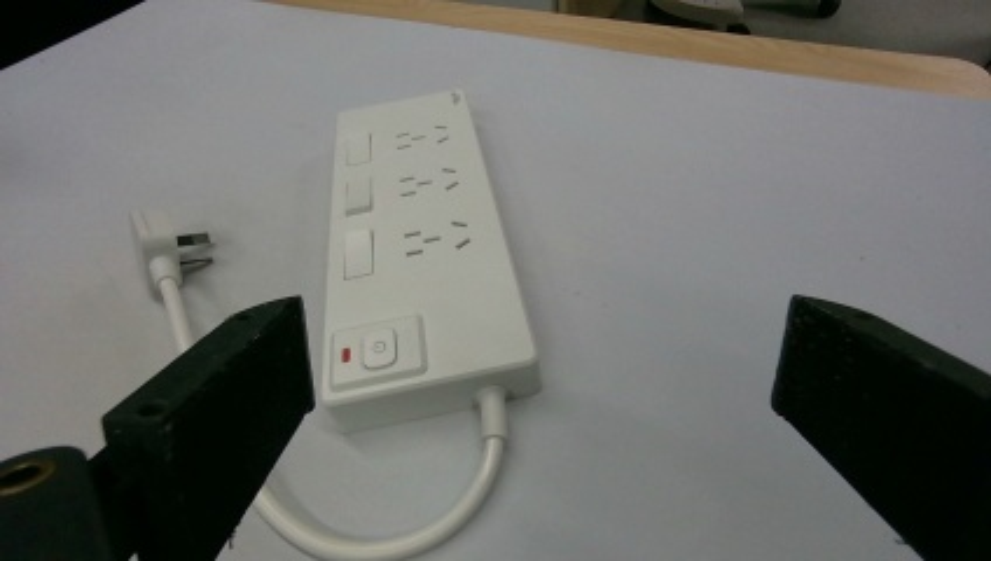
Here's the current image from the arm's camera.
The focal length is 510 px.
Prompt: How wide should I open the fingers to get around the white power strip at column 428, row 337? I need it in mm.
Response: 82 mm.

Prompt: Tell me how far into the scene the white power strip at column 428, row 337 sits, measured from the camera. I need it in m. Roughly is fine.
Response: 0.21 m.

